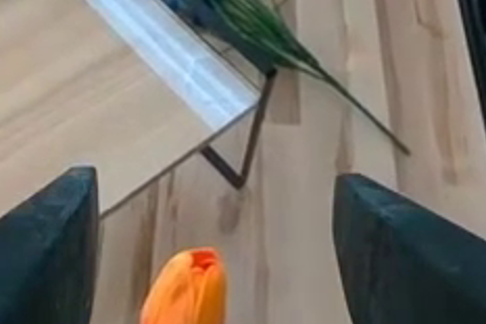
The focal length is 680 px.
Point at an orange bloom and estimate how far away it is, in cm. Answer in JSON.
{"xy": [186, 299], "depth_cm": 29.0}
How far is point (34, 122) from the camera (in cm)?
48.2
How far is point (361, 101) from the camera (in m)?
0.674
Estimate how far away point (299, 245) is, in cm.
59.1
